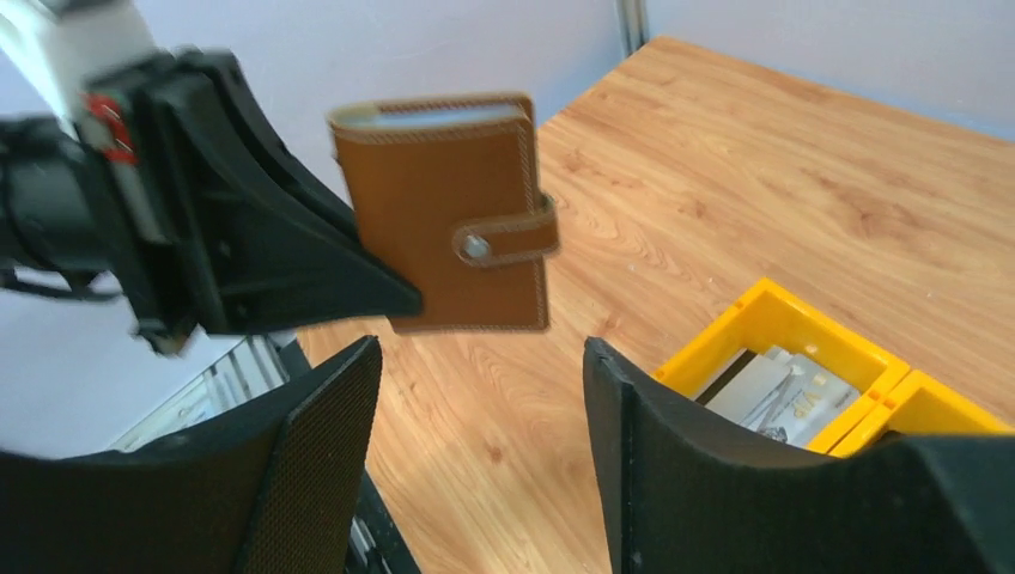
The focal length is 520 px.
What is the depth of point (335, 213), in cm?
21.4
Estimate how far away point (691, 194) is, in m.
0.599
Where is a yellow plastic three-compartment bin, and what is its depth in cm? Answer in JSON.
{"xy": [770, 319], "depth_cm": 43.7}
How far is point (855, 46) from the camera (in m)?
0.573
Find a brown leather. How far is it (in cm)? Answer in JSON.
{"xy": [456, 214], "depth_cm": 19.7}
